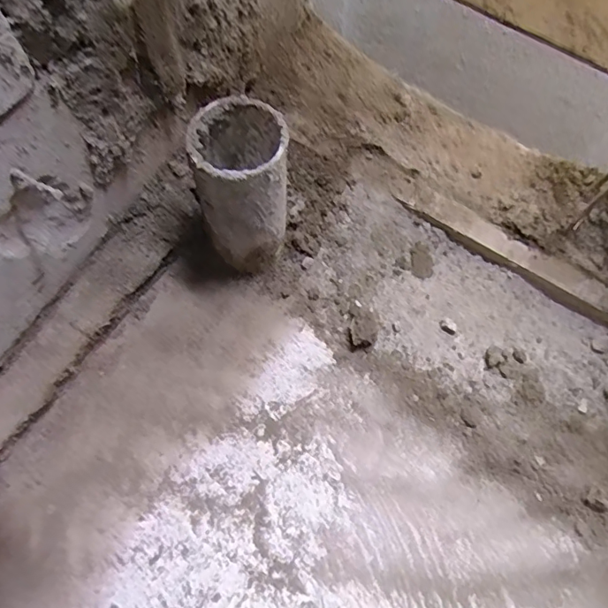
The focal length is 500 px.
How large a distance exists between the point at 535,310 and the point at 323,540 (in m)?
0.365

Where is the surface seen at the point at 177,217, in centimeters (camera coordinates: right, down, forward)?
(-14.5, -9.9, 57.7)

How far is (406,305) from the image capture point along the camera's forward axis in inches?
23.90

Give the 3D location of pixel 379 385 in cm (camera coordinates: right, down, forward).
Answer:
(8.6, 9.3, 57.3)

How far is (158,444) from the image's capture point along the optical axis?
54.3 cm

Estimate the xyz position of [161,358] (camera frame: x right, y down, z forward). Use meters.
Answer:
(-0.162, 0.062, 0.572)

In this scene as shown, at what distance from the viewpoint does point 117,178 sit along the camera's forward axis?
1.643 ft

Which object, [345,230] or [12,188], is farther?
[345,230]

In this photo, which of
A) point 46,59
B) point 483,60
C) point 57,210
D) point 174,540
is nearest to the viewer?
point 46,59

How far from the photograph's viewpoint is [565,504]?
1.730ft

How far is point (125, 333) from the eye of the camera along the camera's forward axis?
1.910 feet

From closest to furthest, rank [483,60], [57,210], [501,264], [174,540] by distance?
[57,210] → [174,540] → [501,264] → [483,60]

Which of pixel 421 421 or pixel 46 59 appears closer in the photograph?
pixel 46 59

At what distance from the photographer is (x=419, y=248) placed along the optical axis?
0.624 meters

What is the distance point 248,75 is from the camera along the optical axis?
597mm

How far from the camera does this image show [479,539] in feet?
1.717

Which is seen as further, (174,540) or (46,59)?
(174,540)

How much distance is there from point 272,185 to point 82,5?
0.197 meters

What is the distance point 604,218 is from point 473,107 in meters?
1.356

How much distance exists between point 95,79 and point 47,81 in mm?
40

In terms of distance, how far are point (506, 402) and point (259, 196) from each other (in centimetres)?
35.9

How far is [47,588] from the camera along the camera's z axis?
1.609 feet

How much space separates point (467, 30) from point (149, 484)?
1.639 metres
